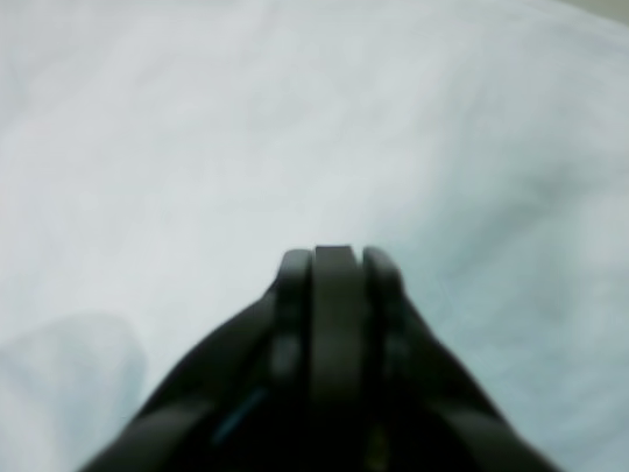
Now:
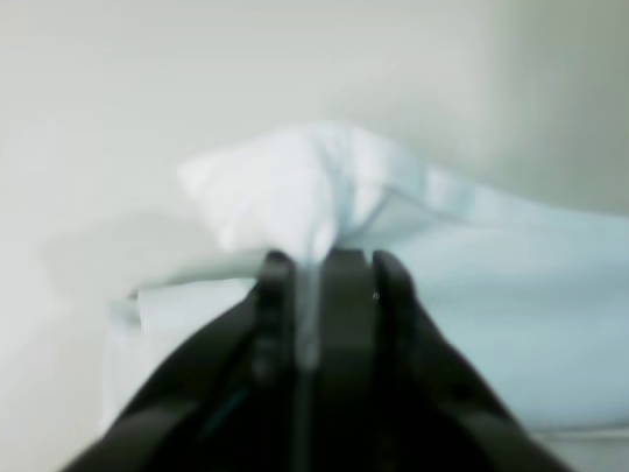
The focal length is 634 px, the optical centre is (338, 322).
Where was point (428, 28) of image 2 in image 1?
[64, 58]
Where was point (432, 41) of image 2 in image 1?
[71, 73]
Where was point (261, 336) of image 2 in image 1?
on the gripper
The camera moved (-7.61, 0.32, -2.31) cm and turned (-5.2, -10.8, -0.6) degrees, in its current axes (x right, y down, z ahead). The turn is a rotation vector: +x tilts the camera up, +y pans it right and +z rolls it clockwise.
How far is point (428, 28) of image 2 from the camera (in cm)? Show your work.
Same point in image 1: (64, 58)
Lens distortion: small
With the camera's turn undone = (64, 58) rotated by (5.2, 10.8, 0.6) degrees = (191, 4)
Shift in x = 191 - 428 = -237 px
Pixels from centre = 191 - 338 = -147 px
Depth = (focal length × move right - pixels from centre × move ahead) / shift = (634 × (-7.61) - (-147) × (-2.31)) / (-237) = (-4824.74 - 339.57) / (-237) = -5164.31 / (-237) = 21.8 cm
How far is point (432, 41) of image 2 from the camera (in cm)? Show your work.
Same point in image 1: (71, 73)
Lens distortion: small
With the camera's turn undone = (71, 73) rotated by (5.2, 10.8, 0.6) degrees = (198, 19)
Shift in x = 198 - 432 = -234 px
Pixels from centre = 198 - 338 = -140 px
Depth = (focal length × move right - pixels from centre × move ahead) / shift = (634 × (-7.61) - (-140) × (-2.31)) / (-234) = (-4824.74 - 323.4) / (-234) = -5148.14 / (-234) = 22.0 cm
